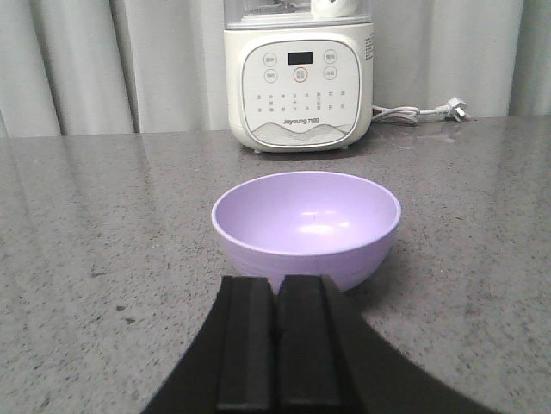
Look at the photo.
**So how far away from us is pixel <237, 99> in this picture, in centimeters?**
56 cm

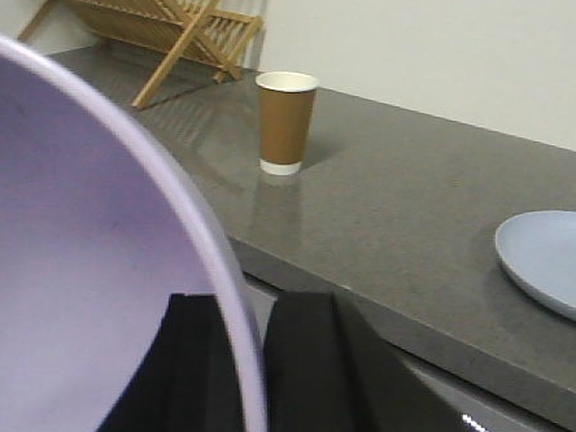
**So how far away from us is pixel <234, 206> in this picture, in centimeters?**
83 cm

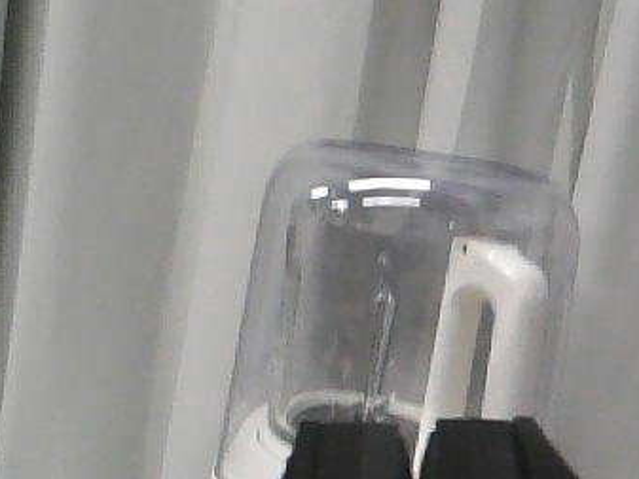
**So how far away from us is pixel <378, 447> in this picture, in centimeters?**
10 cm

